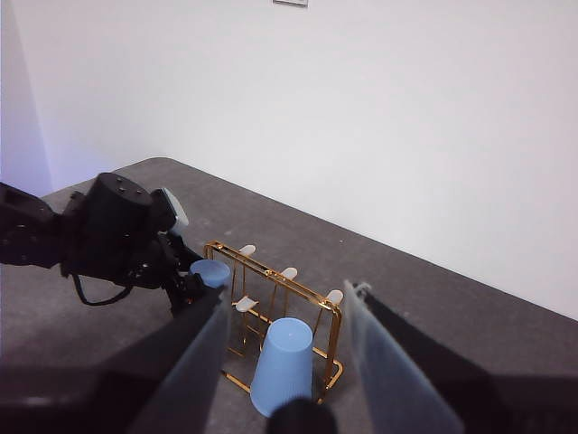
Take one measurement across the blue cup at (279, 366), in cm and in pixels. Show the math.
Actual size ≈ 6.7 cm
Edges: (257, 366), (312, 368)
Size in the image = √((312 - 257)² + (368 - 366)²) = 55 px
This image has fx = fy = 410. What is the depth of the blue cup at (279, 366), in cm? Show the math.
Distance = focal length × actual size / size in the image = 410 × 6.7 / 55 = 49.9 cm
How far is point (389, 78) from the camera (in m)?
0.78
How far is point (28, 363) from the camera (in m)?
0.58
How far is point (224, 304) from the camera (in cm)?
11.4
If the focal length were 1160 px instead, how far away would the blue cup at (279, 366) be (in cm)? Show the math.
Distance = focal length × actual size / size in the image = 1160 × 6.7 / 55 = 141.3 cm
